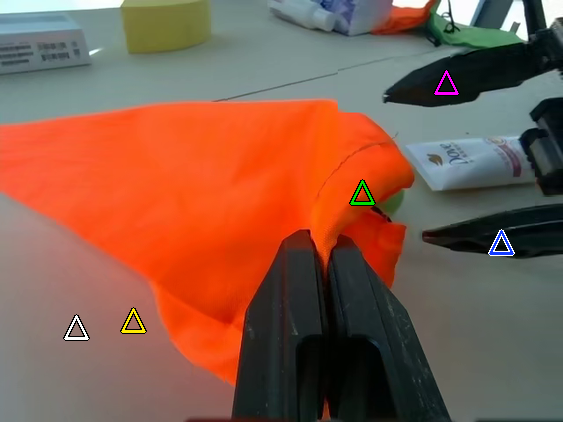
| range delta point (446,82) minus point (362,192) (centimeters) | 7.3 |
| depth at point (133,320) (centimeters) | 13.4 |
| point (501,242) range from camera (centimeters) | 13.7 |
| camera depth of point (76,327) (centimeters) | 13.5 |
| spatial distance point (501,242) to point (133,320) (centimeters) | 14.9 |
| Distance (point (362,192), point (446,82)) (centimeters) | 11.0 |
